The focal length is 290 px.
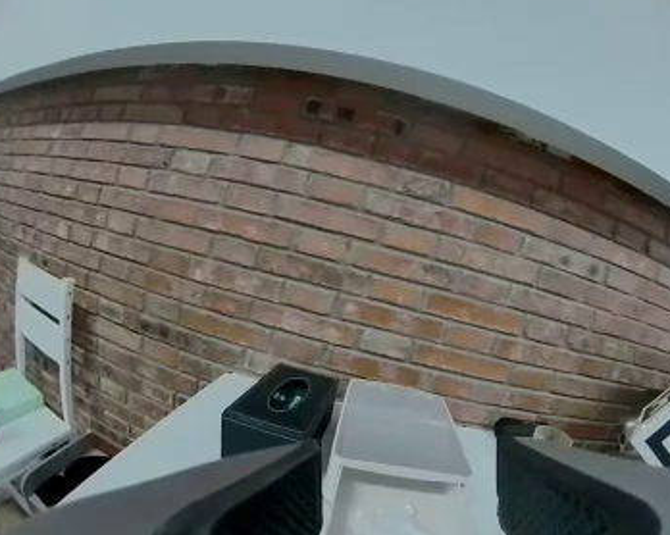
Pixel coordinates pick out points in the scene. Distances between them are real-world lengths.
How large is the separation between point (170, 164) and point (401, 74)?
0.56m

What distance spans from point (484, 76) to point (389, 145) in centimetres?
23.2

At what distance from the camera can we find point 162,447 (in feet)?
1.22

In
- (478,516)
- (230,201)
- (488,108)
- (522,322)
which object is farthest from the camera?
(230,201)

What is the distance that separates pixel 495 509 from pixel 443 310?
392mm

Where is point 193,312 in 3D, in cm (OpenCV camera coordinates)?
(-33.8, 10.0, 68.0)

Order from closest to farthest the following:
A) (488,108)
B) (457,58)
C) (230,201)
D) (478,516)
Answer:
1. (478,516)
2. (457,58)
3. (488,108)
4. (230,201)

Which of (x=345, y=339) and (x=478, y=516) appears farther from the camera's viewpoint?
(x=345, y=339)

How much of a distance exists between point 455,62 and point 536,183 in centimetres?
31.1

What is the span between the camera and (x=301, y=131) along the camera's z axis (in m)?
0.63

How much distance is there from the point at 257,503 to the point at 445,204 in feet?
1.97

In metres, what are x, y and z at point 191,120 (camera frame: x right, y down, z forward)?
(-0.358, -0.358, 0.679)

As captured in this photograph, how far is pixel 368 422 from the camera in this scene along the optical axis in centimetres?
41.5

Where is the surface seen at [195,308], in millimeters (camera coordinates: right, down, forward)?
(-332, 91, 679)

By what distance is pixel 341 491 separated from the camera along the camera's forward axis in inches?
12.90

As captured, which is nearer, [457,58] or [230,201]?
[457,58]

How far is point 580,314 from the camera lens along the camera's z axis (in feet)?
1.67

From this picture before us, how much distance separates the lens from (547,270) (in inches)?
20.76

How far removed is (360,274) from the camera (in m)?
0.60

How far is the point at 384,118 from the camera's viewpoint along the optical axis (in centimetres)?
59.1

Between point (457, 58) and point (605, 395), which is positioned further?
point (605, 395)

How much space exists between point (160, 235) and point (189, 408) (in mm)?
417

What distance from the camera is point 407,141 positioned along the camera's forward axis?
58.4 cm
